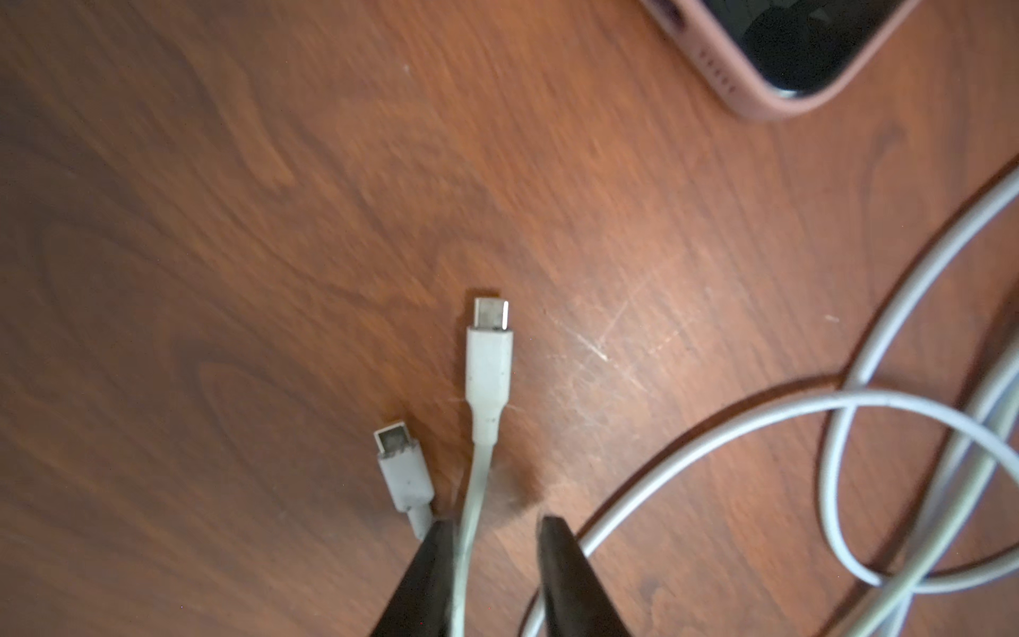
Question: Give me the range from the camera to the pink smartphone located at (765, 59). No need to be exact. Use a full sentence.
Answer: The image puts the pink smartphone located at (765, 59) at a depth of 7 cm.

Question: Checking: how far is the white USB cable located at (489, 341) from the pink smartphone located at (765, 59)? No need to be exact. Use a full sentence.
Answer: In the real scene, the white USB cable located at (489, 341) and the pink smartphone located at (765, 59) are separated by 8 cm, point to point.

